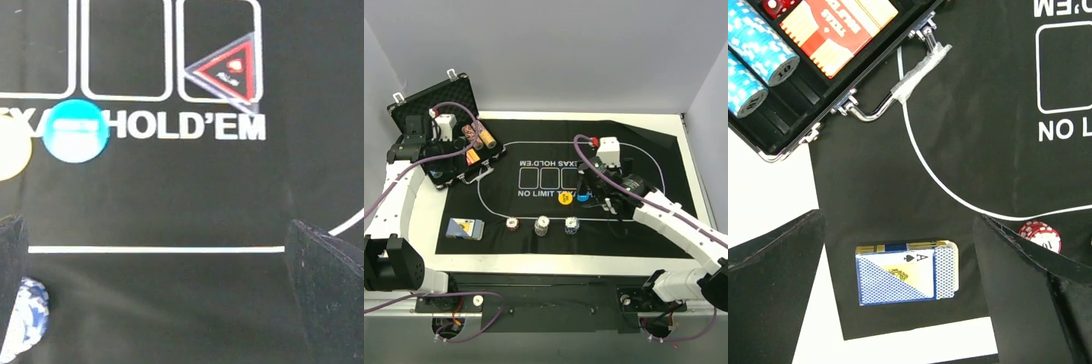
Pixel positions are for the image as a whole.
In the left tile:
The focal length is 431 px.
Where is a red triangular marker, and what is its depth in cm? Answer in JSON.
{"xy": [230, 72], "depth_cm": 36.4}
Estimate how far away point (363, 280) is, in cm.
9.2
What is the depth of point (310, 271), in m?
0.13
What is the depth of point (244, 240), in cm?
35.6
